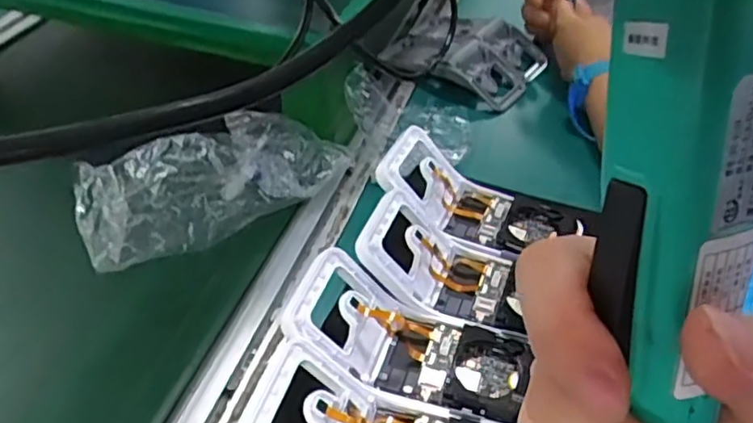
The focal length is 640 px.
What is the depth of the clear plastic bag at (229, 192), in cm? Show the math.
Edge pixels: (79, 233), (343, 145)
Real span ~ 23.0 cm
Span in pixels = sqrt((343 - 79)**2 + (233 - 145)**2) = 278 px
Depth = focal length * real span / span in pixels = 640 * 23.0 / 278 = 52.9 cm
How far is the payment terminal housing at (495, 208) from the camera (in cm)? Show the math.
Edge pixels: (398, 138), (592, 234)
Real span ~ 18.1 cm
Span in pixels = sqrt((592 - 398)**2 + (234 - 138)**2) = 216 px
Depth = focal length * real span / span in pixels = 640 * 18.1 / 216 = 53.6 cm
